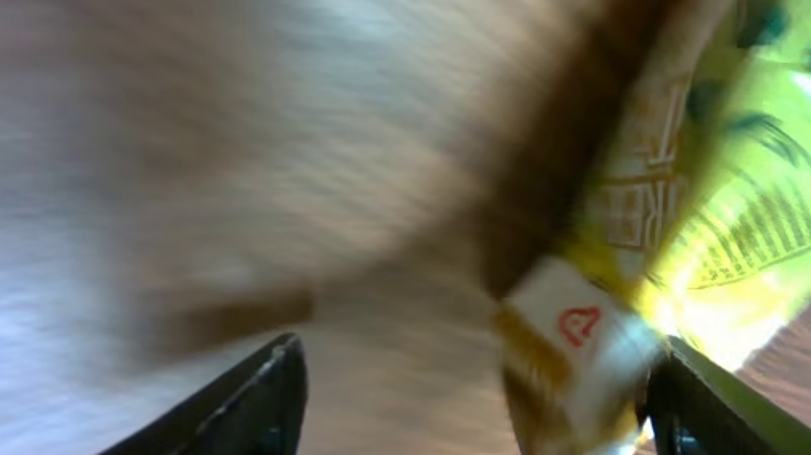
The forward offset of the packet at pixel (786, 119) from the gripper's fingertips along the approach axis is 1.7 cm.
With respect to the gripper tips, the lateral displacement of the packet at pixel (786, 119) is 5.6 cm right.
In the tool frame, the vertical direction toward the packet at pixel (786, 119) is up.
